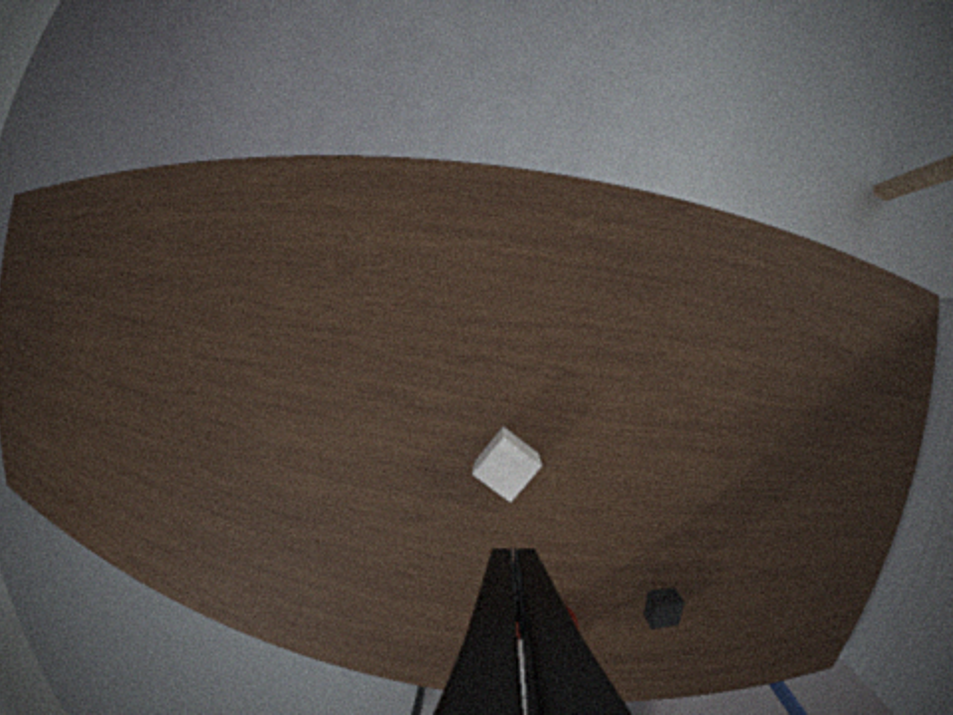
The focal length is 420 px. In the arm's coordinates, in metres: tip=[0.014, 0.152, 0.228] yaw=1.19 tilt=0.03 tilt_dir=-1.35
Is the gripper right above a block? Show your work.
Block: pixel (507, 465)
Spot straight below the gripper: (508, 414)
Offset right in the picture ≈ 0.000 m
Offset up in the picture ≈ -0.040 m
Picture right, in the arm's axes = (cos(yaw), sin(yaw)) = (cos(1.19), sin(1.19)) = (0.372, 0.928)
Picture up, in the arm's axes = (-sin(yaw), cos(yaw)) = (-0.928, 0.372)
Move = offset right × picture right + offset up × picture up = 0.000 × (0.372, 0.928) + (-0.040) × (-0.928, 0.372) = (0.037, -0.015) m
Goal = tip + move = (0.014, 0.152) + (0.037, -0.015) = (0.051, 0.137) m
Distance to move = √(0.037² + (-0.015)²) = 0.040 m
Lined up (within 0.02 m)? 0.040 ≥ 0.02, so no
